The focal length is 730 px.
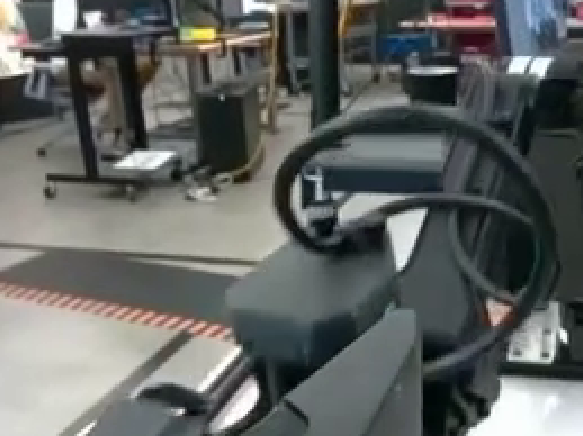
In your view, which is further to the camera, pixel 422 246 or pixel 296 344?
pixel 422 246

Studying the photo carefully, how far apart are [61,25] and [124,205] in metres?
1.072

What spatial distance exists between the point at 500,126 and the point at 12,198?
443.6 centimetres

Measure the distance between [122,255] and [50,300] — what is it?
45.7 cm

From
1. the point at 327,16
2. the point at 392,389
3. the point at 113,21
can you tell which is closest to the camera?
the point at 392,389

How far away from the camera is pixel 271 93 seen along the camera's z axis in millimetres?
5131

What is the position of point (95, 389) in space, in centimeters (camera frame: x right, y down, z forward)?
(-58.9, 53.8, 245.2)

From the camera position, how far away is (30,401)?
2.445 metres

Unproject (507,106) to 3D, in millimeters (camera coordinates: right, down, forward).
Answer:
(138, -72, 450)

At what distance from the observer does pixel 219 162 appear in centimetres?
446.2

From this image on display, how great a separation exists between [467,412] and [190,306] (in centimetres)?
265.6

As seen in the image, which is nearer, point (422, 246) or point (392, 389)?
point (392, 389)

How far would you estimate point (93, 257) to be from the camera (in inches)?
139.67

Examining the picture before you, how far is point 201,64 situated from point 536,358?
4.190 m

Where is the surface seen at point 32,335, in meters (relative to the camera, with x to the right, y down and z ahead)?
(-0.902, 0.426, 2.873)

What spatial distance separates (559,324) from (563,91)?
406mm

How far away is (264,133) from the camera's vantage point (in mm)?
5092

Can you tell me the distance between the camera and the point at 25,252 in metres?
3.698

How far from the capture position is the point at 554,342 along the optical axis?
0.770m

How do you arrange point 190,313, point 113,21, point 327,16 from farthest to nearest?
point 113,21 > point 190,313 > point 327,16

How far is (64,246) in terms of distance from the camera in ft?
12.296

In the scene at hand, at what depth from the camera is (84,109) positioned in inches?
172.59

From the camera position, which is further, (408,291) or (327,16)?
(327,16)
